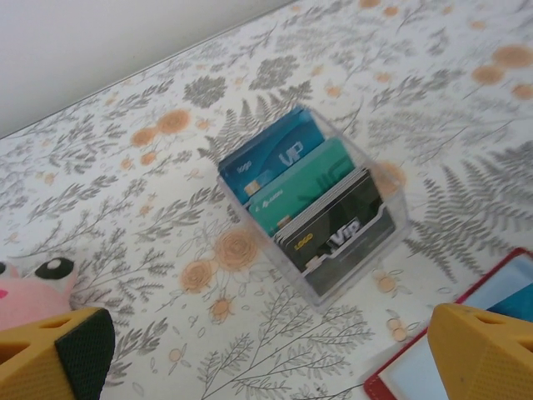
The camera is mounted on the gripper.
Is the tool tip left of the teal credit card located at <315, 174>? yes
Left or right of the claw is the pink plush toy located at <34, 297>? left
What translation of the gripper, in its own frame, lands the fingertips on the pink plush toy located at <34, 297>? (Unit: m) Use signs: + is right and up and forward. [-0.170, -0.094, 0.112]
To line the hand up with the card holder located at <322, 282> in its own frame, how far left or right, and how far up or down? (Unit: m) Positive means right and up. [0.041, -0.090]
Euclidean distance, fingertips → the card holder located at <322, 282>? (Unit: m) 0.161
